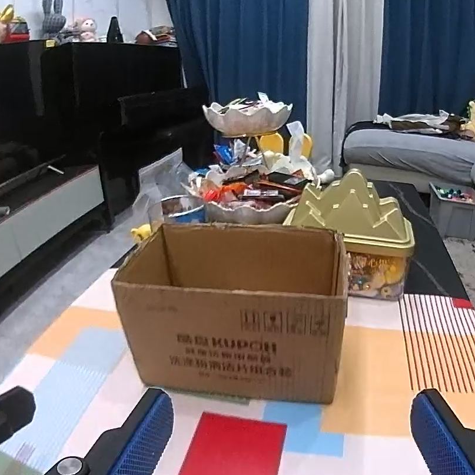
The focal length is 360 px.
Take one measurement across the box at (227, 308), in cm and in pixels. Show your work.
True size ≈ 20.4 cm
Edges: (219, 393), (236, 224)
Size in pixels = √((236 - 219)² + (393 - 224)²) = 170 px
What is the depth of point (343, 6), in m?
2.023
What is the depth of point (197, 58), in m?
2.394
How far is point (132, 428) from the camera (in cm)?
8.7
